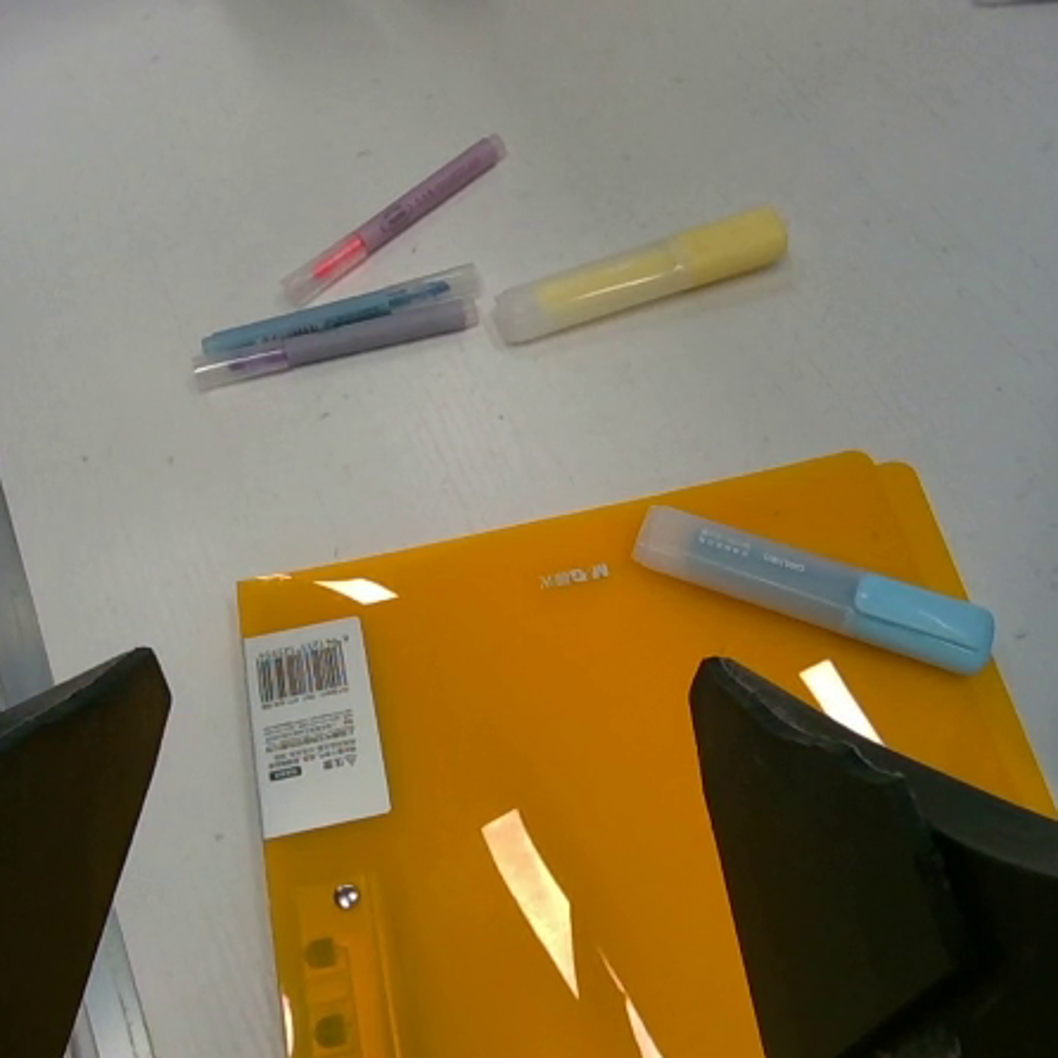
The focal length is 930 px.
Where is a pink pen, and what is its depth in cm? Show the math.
Position in the image: (477, 157)
Opposite edges: (287, 297), (502, 144)
Size in pixels = √((502 - 287)² + (297 - 144)²) = 264 px
True size ≈ 12.0 cm
Depth = focal length · true size / size in pixels = 930 · 12.0 / 264 = 42.3 cm
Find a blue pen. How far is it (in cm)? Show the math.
Position in the image: (456, 283)
Opposite edges: (203, 341), (478, 279)
Size in pixels = √((478 - 203)² + (341 - 279)²) = 282 px
True size ≈ 12.0 cm
Depth = focal length · true size / size in pixels = 930 · 12.0 / 282 = 39.6 cm
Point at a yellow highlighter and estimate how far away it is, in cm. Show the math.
Position in the image: (731, 247)
Opposite edges: (496, 320), (786, 230)
Size in pixels = √((786 - 496)² + (320 - 230)²) = 304 px
True size ≈ 12.0 cm
Depth = focal length · true size / size in pixels = 930 · 12.0 / 304 = 36.7 cm
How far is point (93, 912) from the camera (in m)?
0.12
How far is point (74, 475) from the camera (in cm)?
38.1
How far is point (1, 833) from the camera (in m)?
0.10
